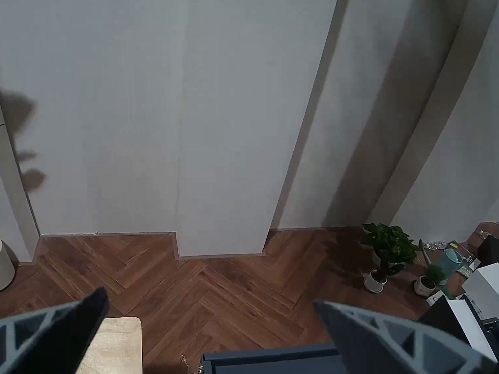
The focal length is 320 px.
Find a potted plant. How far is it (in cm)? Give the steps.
Location: (428, 283)
Edge pixels: (417, 294), (441, 267)
Apparent size = sqrt((441 - 417)**2 + (294 - 267)**2) = 36 px
Real size ~ 20.3 cm
Distance = focal length * real size / apparent size = 320 * 20.3 / 36 = 180.4 cm
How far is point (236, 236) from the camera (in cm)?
176.6
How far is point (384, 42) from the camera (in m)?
1.354
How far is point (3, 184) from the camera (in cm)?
133.6
